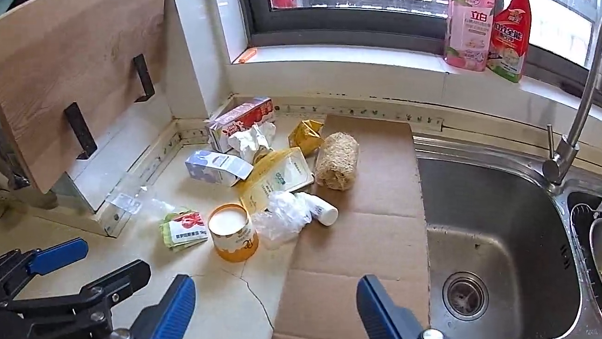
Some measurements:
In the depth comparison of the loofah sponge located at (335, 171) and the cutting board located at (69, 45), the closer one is the cutting board.
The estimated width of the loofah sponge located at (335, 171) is 5.6cm.
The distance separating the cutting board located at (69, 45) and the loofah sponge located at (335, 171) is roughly 37.2cm.
